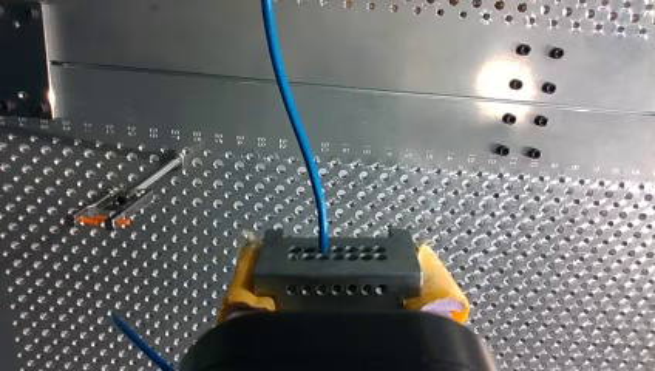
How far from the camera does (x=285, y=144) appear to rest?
1.434 feet

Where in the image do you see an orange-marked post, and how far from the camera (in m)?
[128, 200], 0.321 m

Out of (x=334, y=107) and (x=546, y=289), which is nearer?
(x=334, y=107)

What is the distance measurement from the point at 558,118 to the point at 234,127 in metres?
0.300

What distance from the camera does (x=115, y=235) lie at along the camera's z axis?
46.4 centimetres

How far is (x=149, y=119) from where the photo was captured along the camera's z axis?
0.429 m

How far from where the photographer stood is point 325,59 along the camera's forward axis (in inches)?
16.29

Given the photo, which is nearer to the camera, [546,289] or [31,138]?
[31,138]

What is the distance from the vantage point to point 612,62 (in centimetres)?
41.7

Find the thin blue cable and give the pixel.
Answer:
(295, 119)

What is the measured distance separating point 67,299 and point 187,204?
16.9 centimetres

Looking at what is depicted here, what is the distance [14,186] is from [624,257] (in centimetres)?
60.8

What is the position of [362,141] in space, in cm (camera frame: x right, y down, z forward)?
(3.1, -5.4, 43.7)

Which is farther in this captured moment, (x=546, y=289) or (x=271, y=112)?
(x=546, y=289)

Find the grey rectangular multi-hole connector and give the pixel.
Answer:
[337,263]

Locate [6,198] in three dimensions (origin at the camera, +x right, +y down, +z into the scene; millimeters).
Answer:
(-312, 0, 451)

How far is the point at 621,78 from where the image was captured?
42.1 cm

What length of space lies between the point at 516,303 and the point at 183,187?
36.2 cm

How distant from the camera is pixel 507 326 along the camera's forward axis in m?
0.502

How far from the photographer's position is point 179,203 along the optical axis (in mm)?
454
